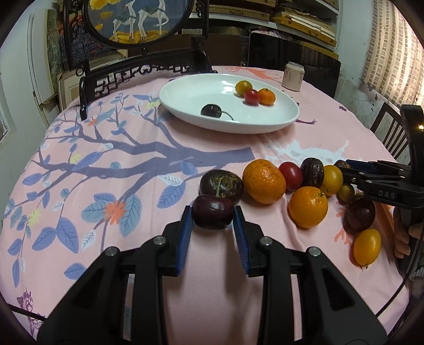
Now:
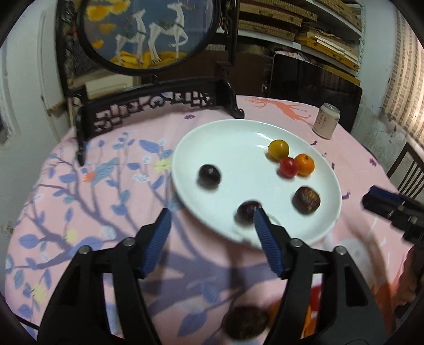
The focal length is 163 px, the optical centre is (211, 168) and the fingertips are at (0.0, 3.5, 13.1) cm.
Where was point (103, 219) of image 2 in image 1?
[104, 140]
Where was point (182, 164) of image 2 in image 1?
[167, 97]
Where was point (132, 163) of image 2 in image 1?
[128, 107]
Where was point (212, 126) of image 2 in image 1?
[190, 78]
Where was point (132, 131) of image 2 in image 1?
[126, 91]
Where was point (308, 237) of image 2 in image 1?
[266, 127]
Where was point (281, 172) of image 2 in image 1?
[246, 101]
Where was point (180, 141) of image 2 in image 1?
[165, 85]
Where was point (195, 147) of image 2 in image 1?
[177, 89]
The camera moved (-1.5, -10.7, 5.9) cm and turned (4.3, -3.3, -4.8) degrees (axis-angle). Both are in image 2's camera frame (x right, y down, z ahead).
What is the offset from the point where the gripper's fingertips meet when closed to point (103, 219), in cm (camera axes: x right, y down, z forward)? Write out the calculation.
In image 1: (104, 140)
Lens distortion: too large to triangulate
Depth ≈ 16.9 cm
Right of the camera ≈ -13.9 cm
Down from the camera ≈ 6.6 cm
From the fingertips = (right, down, depth) - fingertips = (-13.9, 6.6, 16.9) - (0.0, 3.5, 13.1) = (-13.9, 3.1, 3.8) cm
Between the fingers? no
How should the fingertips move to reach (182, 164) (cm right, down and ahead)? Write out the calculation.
In image 1: (167, 97)
Lens distortion: too large to triangulate
Depth ≈ 21.1 cm
Right of the camera ≈ -3.9 cm
Down from the camera ≈ -0.4 cm
From the fingertips = (right, down, depth) - fingertips = (-3.9, -0.4, 21.1) - (0.0, 3.5, 13.1) = (-3.9, -3.9, 8.0) cm
Between the fingers? no
